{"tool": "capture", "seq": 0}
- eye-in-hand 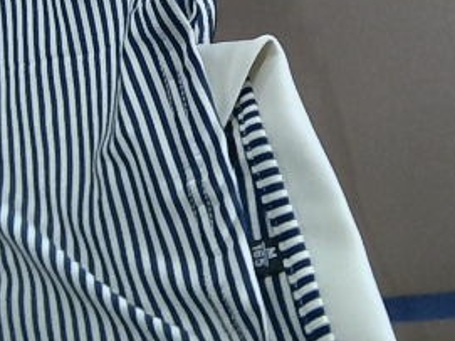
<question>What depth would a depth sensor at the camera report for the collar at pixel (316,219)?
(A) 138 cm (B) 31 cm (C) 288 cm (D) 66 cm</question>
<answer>B</answer>
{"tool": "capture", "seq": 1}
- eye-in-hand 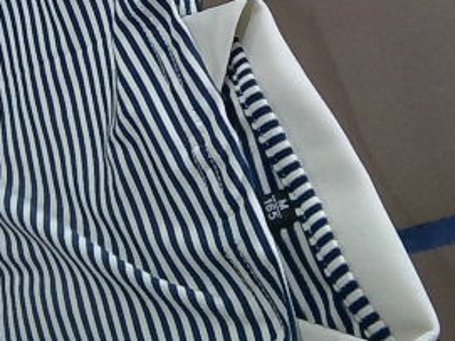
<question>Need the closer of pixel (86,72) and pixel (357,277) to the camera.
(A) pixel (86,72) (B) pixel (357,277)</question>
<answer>B</answer>
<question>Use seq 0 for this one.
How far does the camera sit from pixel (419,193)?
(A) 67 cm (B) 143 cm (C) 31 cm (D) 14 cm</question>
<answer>C</answer>
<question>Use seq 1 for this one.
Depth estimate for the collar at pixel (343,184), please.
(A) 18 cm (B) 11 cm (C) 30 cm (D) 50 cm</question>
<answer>C</answer>
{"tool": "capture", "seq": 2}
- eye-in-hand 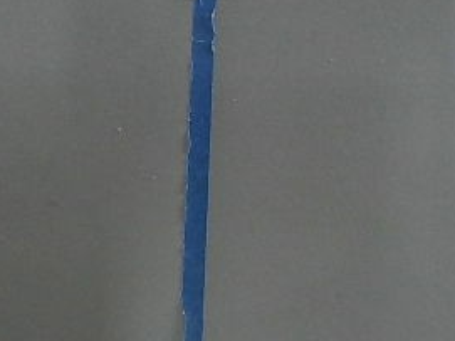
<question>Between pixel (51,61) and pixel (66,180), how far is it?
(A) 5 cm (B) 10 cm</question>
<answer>A</answer>
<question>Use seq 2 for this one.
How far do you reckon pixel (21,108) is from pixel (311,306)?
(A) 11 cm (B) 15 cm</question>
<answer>B</answer>
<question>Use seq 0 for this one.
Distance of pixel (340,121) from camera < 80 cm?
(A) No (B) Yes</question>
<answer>B</answer>
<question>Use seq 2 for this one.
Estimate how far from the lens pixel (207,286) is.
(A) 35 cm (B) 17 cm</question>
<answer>A</answer>
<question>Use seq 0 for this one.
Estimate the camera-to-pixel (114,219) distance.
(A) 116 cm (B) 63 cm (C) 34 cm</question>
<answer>C</answer>
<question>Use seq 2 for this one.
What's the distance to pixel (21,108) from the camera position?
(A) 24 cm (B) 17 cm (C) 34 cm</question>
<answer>C</answer>
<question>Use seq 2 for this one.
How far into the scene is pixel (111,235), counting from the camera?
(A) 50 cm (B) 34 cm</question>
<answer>B</answer>
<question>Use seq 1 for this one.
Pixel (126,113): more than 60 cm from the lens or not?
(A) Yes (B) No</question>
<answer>B</answer>
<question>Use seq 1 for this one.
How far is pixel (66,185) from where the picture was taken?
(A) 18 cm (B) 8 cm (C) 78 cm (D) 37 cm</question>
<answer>D</answer>
